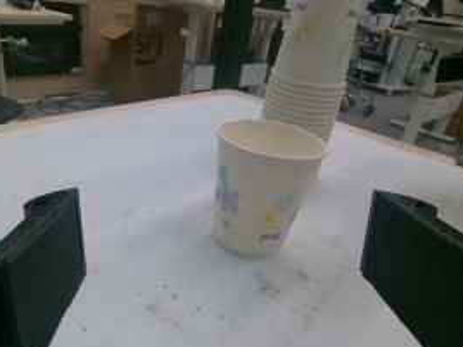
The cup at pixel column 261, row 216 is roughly 6 cm across.
